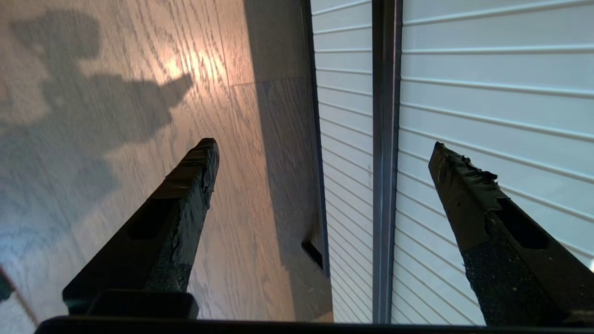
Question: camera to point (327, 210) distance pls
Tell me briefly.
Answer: The scene depth at point (327, 210) is 0.451 meters.

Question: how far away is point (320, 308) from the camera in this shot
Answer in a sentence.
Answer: From where the picture was taken, point (320, 308) is about 0.700 meters away.

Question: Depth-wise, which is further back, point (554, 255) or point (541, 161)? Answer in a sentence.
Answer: Given point (554, 255) and point (541, 161), the farther one from the lens is point (541, 161).

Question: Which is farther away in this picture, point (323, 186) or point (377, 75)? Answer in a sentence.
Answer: Out of point (323, 186) and point (377, 75), the one further from the camera is point (323, 186).

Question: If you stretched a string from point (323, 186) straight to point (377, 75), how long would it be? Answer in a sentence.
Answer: The actual distance between point (323, 186) and point (377, 75) is close to 0.228 meters.

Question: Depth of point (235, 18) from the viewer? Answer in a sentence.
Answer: Relative to the camera, point (235, 18) sits at a depth of 0.428 meters.

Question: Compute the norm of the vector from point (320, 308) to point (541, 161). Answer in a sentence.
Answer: A string stretched from point (320, 308) to point (541, 161) would measure 0.633 meters.

